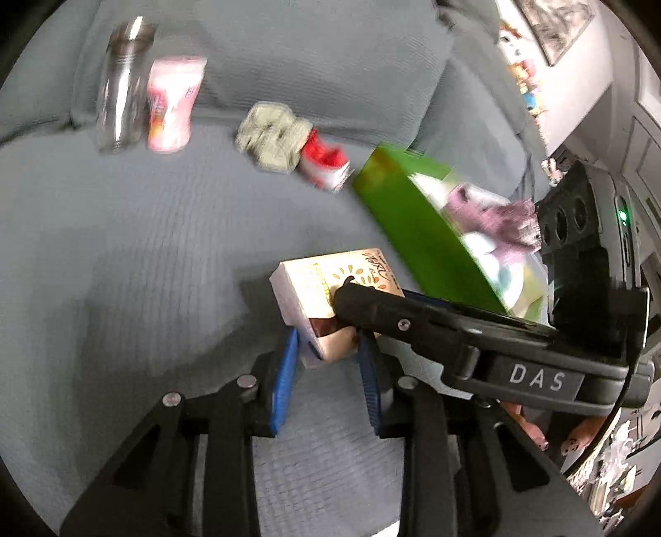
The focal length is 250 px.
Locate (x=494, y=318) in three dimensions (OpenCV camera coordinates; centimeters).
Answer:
(10.2, 3.0, 13.0)

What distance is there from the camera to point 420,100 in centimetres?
41.5

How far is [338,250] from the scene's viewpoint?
241 mm

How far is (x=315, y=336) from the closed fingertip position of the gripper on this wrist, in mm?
21

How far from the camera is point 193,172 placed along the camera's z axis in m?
0.225

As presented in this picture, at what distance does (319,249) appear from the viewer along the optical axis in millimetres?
232

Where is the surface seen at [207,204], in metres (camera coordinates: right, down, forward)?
(-0.113, -0.060, 0.208)

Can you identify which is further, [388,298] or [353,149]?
[353,149]

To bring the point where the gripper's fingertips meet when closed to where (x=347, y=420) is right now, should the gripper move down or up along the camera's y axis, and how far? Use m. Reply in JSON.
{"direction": "down", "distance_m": 0.067}

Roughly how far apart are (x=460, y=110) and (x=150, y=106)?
2.093ft

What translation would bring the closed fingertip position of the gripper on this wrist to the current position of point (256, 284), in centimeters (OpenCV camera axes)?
(-5.4, -2.4, 5.3)

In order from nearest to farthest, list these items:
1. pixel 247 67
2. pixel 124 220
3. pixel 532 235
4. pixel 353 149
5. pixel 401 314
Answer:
pixel 401 314 → pixel 124 220 → pixel 532 235 → pixel 247 67 → pixel 353 149

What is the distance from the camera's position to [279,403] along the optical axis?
0.234 feet

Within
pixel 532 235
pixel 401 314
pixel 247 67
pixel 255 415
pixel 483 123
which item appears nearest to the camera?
pixel 255 415

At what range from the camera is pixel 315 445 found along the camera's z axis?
131 millimetres

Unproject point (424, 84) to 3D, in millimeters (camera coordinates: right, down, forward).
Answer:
(192, -375, 386)

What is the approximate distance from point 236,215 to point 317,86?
0.836ft

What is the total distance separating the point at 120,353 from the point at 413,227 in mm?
277

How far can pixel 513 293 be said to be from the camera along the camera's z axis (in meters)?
0.212

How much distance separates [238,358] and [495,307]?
21.2 centimetres

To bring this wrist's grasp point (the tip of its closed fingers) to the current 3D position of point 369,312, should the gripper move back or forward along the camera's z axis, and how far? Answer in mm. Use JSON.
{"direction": "back", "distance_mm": 21}

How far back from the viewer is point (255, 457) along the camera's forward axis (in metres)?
0.113

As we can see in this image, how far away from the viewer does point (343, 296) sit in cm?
11.6

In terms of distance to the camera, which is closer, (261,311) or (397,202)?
(261,311)

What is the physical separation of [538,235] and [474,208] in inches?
3.33

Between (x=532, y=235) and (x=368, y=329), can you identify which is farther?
(x=532, y=235)

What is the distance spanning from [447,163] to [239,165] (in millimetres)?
557
